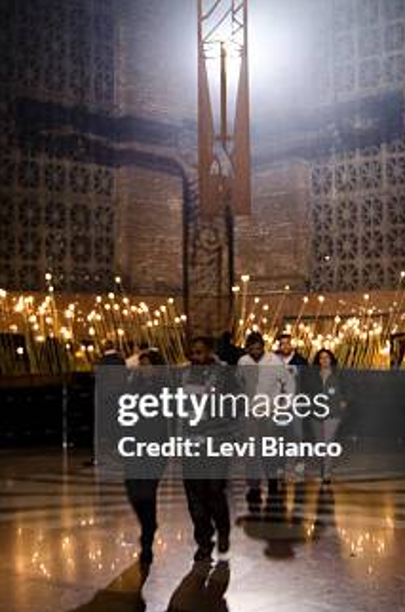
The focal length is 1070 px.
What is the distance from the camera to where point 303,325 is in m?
15.8

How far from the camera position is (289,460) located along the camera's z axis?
33.0 ft

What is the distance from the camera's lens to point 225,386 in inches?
263

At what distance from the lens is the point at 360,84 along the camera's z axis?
676 inches

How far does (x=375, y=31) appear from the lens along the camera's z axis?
17.0 m

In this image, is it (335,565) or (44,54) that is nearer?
(335,565)

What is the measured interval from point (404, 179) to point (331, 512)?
9.38 m

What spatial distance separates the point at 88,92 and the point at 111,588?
1270 centimetres

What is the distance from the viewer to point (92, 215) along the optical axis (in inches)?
683

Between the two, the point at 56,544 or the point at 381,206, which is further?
the point at 381,206

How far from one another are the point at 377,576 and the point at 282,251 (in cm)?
1219

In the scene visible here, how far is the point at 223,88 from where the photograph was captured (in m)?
12.2

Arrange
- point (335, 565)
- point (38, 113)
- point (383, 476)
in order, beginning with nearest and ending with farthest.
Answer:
point (335, 565), point (383, 476), point (38, 113)

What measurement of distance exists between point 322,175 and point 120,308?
397cm

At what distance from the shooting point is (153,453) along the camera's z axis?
6500 millimetres

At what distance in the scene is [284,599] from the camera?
215 inches

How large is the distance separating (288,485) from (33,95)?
924cm

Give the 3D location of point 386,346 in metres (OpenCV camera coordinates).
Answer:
(2.13, 0.47, 12.47)

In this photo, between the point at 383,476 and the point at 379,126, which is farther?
the point at 379,126

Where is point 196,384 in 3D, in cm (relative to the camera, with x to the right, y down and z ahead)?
(-3, 47, 645)

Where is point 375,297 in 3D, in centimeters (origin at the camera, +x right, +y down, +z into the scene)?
(267, -14, 1660)

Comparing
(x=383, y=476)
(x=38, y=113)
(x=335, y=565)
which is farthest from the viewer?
(x=38, y=113)

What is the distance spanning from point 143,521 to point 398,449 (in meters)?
5.91
